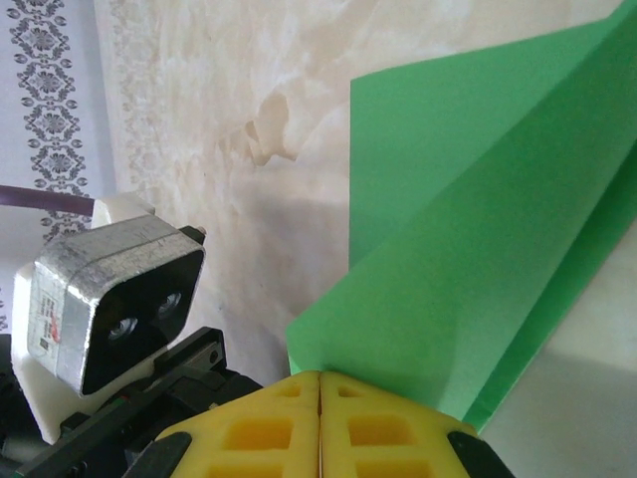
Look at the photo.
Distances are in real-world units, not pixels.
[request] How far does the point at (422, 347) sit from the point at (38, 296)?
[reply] Roughly 3.8 in in a straight line.
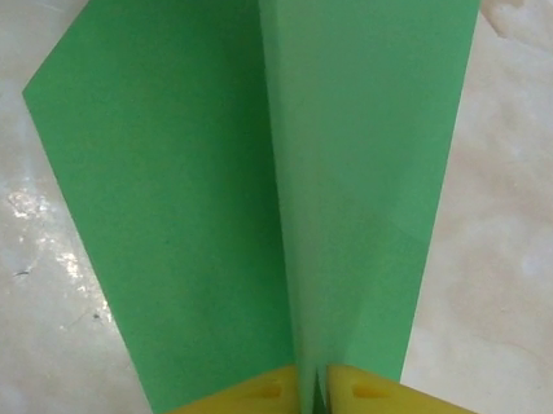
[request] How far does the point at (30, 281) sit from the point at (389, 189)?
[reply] Roughly 3.1 in in a straight line.
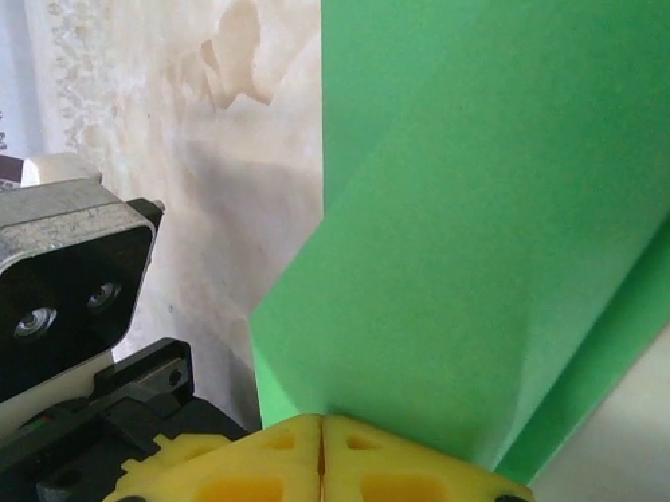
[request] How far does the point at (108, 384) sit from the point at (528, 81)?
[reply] Roughly 5.9 in in a straight line.
